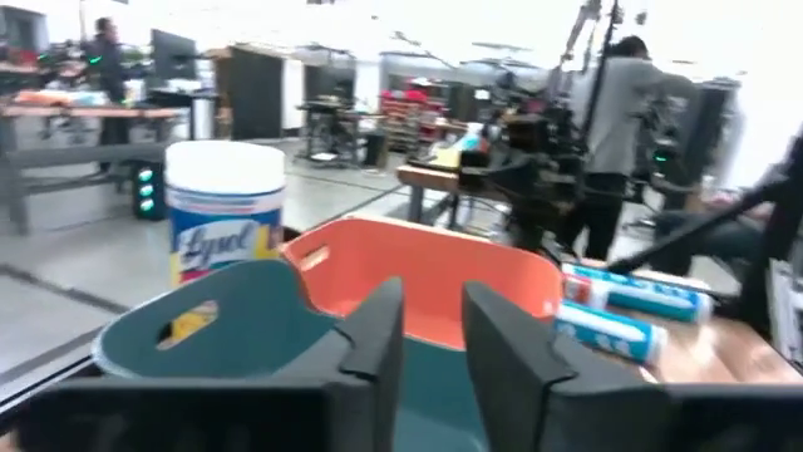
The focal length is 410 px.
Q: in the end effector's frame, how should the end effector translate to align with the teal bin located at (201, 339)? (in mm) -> left by 178, then down by 143
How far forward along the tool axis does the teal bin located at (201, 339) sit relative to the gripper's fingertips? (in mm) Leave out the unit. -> 184
